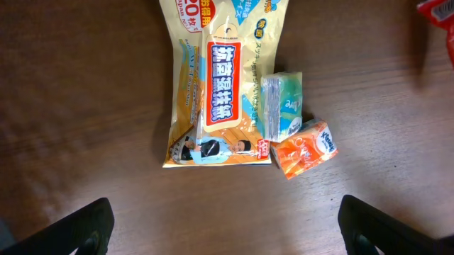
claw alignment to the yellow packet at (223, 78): left 0.003 m, up 0.013 m
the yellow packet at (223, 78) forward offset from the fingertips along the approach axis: 0.166 m
